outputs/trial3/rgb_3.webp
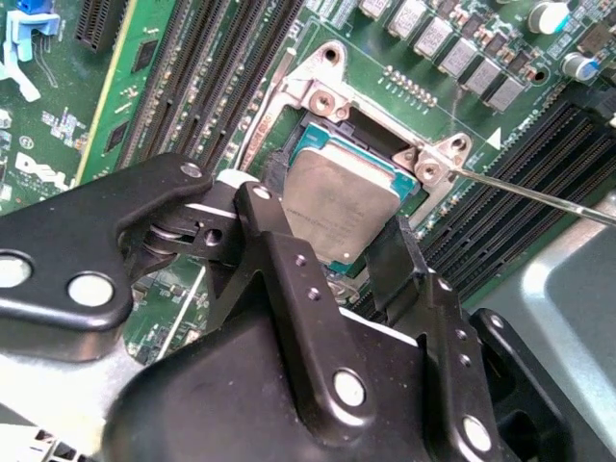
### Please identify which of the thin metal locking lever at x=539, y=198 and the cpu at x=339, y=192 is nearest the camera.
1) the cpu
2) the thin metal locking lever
2

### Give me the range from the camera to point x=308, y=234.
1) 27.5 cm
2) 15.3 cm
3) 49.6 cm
2

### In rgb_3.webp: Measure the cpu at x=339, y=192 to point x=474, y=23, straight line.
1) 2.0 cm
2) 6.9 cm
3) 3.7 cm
2

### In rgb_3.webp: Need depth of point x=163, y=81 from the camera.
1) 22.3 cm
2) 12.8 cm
2

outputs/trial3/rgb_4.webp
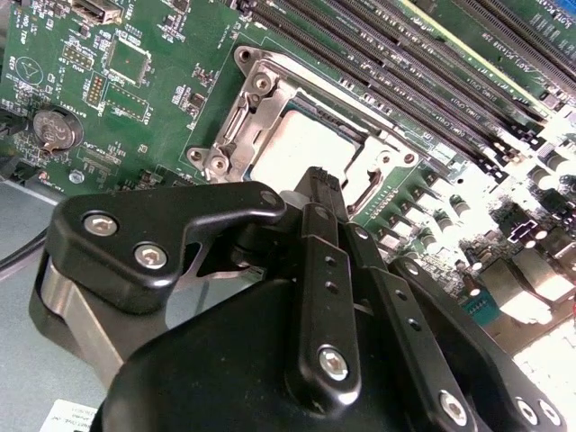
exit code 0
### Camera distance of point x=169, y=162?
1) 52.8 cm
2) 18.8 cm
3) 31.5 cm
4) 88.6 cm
2

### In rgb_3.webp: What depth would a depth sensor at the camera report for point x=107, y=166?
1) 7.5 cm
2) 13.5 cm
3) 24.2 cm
2

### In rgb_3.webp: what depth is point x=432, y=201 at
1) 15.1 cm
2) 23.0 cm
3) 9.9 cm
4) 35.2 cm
1

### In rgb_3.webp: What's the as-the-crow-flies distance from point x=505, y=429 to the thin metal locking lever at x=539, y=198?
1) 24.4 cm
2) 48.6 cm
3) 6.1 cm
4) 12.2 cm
3

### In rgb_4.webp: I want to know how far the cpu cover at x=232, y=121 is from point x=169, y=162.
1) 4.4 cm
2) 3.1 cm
1

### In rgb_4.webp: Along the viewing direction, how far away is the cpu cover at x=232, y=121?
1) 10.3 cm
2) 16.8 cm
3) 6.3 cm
2

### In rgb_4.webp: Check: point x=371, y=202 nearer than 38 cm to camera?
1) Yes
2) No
1

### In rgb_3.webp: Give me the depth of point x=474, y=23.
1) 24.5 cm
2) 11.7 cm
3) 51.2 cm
2

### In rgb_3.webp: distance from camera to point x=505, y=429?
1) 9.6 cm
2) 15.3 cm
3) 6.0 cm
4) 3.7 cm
1

